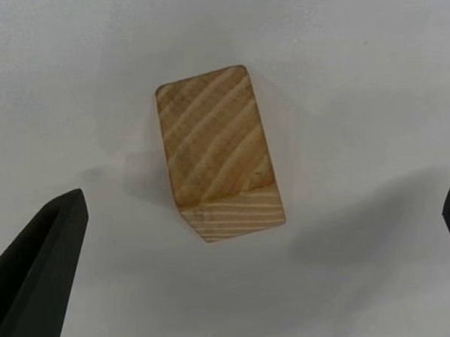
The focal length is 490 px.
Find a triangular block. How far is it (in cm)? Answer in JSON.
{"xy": [218, 151], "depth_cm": 11.7}
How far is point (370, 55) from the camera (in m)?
0.123
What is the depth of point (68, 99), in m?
0.127
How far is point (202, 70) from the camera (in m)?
0.124
